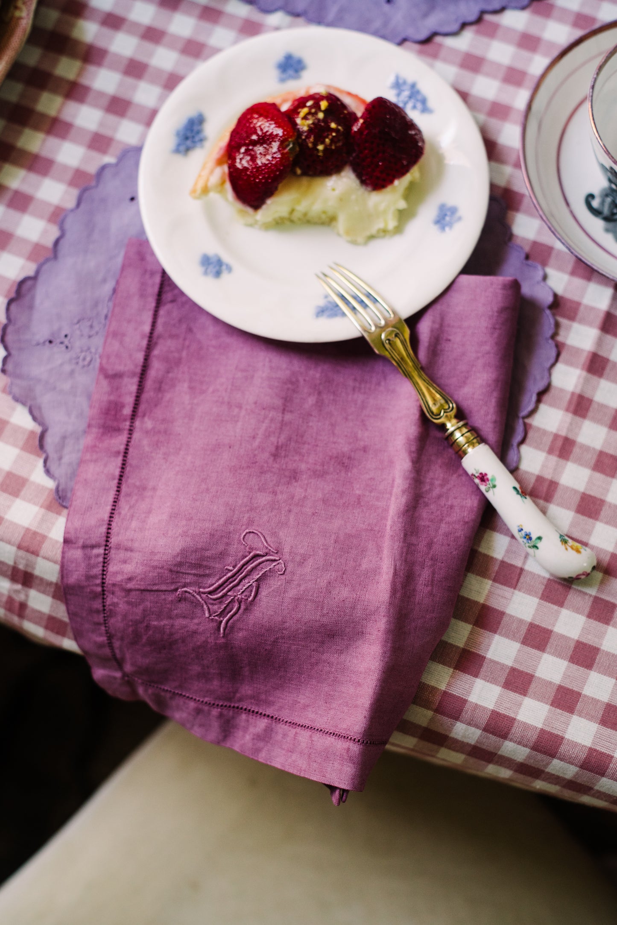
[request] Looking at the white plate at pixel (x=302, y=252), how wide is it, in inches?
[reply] The white plate at pixel (x=302, y=252) has a width of 7.1 inches.
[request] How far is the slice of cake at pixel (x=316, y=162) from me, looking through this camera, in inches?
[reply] In this image, the depth of the slice of cake at pixel (x=316, y=162) is roughly 16.8 inches.
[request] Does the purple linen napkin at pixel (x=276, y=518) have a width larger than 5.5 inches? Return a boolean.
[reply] true
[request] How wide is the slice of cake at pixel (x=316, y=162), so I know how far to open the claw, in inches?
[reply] To grasp the slice of cake at pixel (x=316, y=162), the gripper must open about 2.8 inches.
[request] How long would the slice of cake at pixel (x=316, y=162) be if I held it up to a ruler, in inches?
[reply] Measured along its longest side, the slice of cake at pixel (x=316, y=162) is about 4.3 inches.
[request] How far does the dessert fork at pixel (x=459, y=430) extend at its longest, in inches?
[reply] The true length of the dessert fork at pixel (x=459, y=430), not its pixel size, is 7.5 inches.
